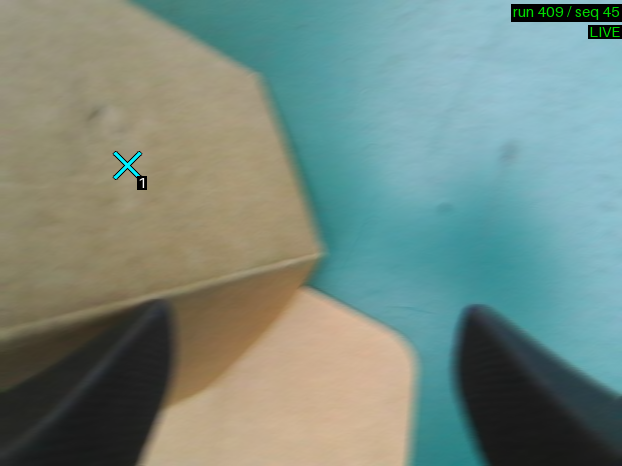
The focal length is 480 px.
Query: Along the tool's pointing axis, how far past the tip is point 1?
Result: 28 mm
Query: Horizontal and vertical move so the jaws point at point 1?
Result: Left: 52 mm and up: 37 mm
